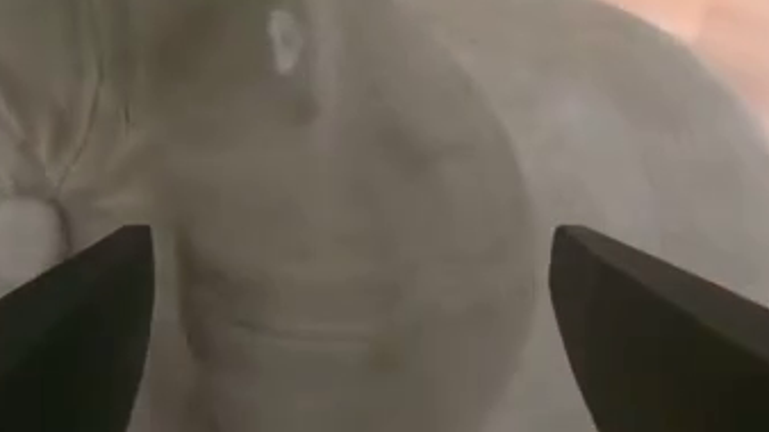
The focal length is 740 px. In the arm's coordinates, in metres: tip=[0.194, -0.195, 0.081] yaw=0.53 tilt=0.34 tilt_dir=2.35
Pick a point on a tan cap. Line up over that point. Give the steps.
Tan cap: pixel (251, 128)
Spot straight below the gripper: (357, 188)
Offset right in the image ~ -0.017 m
Offset up in the image ~ 0.018 m
Image right, in the arm's axes = (cos(yaw), sin(yaw)) = (cos(0.53), sin(0.53)) = (0.863, 0.506)
Image up, in the arm's axes = (-sin(yaw), cos(yaw)) = (-0.506, 0.863)
Move = offset right * image right + offset up * image up = -0.017 * (0.863, 0.506) + 0.018 * (-0.506, 0.863) = (-0.024, 0.007) m
Goal = tip + move = (0.194, -0.195) + (-0.024, 0.007) = (0.170, -0.188) m
Distance to move = sqrt((-0.024)**2 + 0.007**2) = 0.025 m
Lined up before the move (within 0.02 m)? 0.025 >= 0.02, so no
